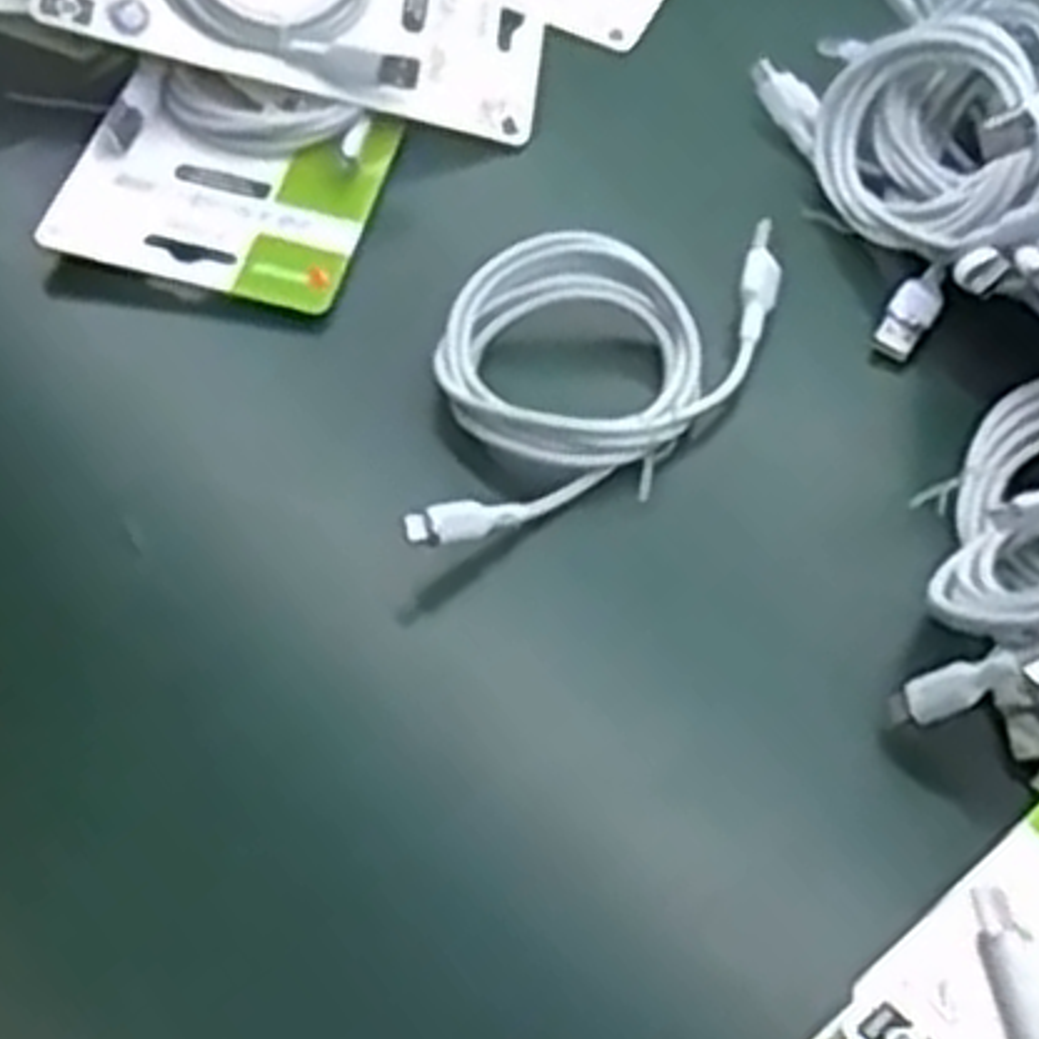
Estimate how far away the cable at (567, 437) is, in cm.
52.8
